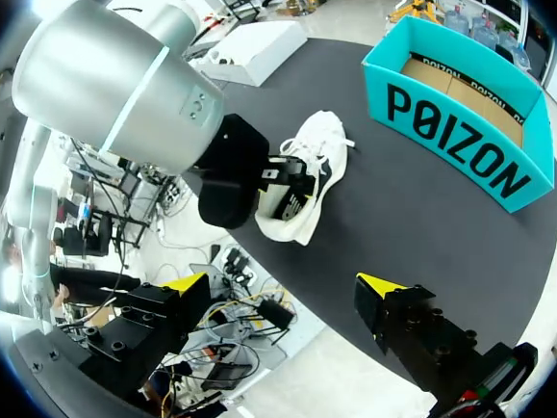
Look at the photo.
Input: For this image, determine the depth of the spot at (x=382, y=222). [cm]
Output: 34 cm
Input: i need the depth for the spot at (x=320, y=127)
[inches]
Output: 15 in
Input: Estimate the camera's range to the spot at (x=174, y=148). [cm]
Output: 13 cm
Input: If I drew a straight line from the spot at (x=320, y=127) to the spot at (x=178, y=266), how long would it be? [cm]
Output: 170 cm
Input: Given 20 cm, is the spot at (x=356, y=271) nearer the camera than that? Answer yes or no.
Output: No
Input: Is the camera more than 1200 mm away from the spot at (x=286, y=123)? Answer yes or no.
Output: No
